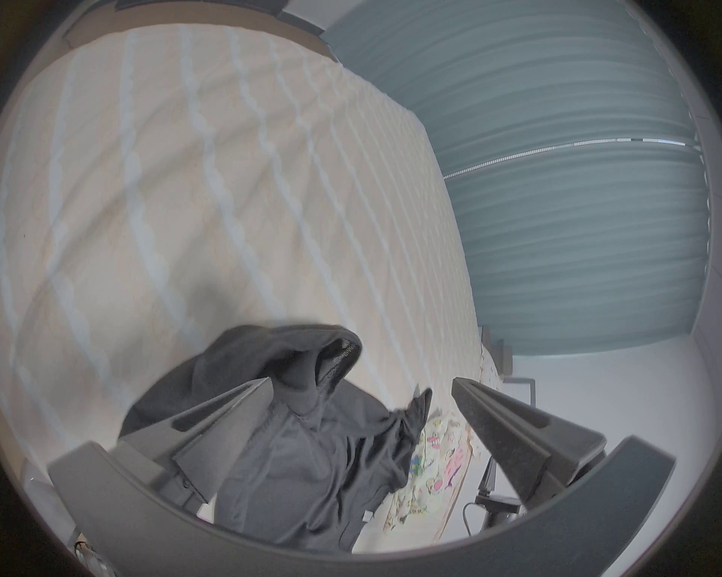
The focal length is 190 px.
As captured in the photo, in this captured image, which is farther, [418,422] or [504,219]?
[504,219]

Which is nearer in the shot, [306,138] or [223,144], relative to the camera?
[223,144]

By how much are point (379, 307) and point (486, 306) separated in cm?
161.9

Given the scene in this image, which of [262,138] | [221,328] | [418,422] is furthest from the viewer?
[418,422]

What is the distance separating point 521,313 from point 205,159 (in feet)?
6.534

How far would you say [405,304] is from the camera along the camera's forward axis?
1.313 feet

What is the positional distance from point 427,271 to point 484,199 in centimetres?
107.0

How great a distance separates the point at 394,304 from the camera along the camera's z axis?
1.196 feet

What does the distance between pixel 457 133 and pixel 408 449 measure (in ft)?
5.284

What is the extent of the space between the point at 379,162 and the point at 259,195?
317mm

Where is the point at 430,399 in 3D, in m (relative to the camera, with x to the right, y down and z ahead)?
(0.162, 0.254, 0.393)

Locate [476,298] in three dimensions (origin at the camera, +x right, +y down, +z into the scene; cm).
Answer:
(101.2, 9.1, 154.2)

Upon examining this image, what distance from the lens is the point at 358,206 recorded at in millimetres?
308

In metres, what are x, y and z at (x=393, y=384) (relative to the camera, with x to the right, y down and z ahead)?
(0.064, 0.181, 0.341)

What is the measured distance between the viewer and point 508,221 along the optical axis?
1.112 m

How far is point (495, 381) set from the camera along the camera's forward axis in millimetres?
1215

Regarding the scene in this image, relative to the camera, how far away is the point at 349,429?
0.753 ft

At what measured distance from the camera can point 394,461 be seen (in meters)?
0.290

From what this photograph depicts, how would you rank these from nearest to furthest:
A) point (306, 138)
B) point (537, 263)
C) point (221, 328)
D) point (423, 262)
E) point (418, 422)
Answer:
point (221, 328)
point (306, 138)
point (418, 422)
point (423, 262)
point (537, 263)

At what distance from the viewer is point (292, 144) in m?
0.213

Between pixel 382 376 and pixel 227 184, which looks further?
pixel 382 376

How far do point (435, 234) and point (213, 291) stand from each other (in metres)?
0.651

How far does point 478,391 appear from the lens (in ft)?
0.232
